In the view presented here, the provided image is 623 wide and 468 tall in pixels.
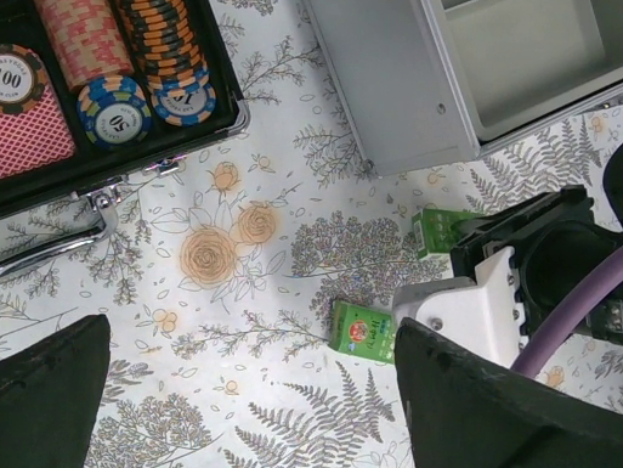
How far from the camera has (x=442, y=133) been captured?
0.997 ft

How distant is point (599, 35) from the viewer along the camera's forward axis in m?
0.38

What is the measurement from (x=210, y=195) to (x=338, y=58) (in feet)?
0.42

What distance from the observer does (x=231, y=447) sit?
0.36 meters

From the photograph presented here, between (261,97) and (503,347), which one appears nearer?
(503,347)

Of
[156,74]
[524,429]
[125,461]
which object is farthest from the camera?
[125,461]

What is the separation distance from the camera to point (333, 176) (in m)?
0.39

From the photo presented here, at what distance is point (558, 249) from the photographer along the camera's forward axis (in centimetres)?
29.1

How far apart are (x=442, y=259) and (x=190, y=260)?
0.658ft

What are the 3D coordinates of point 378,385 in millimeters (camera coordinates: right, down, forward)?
(51, 118, 406)

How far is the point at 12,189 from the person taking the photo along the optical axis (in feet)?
0.92

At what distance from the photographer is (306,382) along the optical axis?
1.254 feet

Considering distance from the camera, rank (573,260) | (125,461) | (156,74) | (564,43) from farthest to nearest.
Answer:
(564,43)
(125,461)
(156,74)
(573,260)

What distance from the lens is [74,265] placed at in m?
0.32

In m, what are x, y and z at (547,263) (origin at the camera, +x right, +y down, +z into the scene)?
(0.124, 0.016, 0.291)

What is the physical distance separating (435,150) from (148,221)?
0.606ft

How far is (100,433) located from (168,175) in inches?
6.93

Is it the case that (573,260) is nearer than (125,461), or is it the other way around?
(573,260)

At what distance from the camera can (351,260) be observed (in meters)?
0.40

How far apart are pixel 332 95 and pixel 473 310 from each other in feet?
0.66

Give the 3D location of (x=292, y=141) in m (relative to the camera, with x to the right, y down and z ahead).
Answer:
(-0.015, -0.065, 0.376)

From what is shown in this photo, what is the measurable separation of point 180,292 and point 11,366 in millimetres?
254

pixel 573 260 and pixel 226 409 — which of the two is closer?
pixel 573 260
